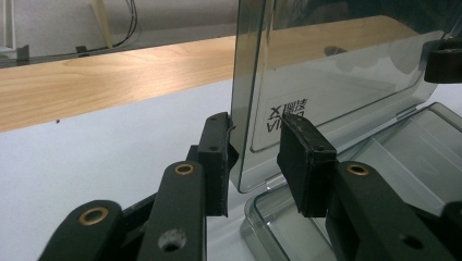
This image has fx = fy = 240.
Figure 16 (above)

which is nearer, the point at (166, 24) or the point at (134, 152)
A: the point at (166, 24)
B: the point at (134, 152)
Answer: B
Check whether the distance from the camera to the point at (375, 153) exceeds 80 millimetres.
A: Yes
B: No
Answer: A
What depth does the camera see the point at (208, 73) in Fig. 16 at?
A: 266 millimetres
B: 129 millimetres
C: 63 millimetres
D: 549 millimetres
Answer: A
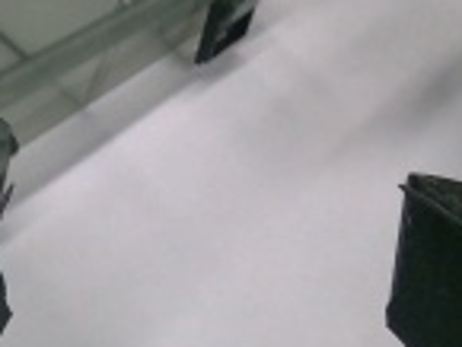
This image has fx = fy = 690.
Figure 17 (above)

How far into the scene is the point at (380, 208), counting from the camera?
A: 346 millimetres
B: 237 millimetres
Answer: B
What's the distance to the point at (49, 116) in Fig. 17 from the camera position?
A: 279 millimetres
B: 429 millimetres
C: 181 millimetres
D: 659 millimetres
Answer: C
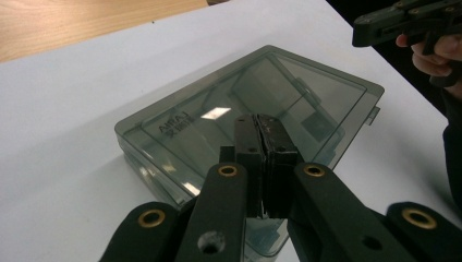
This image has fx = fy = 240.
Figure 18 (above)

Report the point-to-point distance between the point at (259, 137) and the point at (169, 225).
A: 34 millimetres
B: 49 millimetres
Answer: B
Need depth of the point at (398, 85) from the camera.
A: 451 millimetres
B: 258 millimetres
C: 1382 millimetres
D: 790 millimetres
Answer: A
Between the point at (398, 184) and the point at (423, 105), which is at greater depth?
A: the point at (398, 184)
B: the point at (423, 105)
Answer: B
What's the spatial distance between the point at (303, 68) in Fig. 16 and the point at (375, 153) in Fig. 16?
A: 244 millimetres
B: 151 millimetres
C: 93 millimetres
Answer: C
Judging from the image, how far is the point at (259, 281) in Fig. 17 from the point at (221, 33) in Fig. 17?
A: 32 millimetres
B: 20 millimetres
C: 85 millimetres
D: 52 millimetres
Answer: C
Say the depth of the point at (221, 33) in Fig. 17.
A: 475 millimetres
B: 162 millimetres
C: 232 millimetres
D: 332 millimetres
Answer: C
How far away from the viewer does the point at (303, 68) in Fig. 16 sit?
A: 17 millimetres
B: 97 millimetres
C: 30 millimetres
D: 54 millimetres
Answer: B
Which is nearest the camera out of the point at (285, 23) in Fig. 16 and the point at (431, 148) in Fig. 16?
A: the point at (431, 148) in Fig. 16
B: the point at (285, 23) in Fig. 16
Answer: B
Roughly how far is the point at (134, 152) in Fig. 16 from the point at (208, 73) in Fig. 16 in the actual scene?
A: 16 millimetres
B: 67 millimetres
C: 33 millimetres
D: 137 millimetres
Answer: D
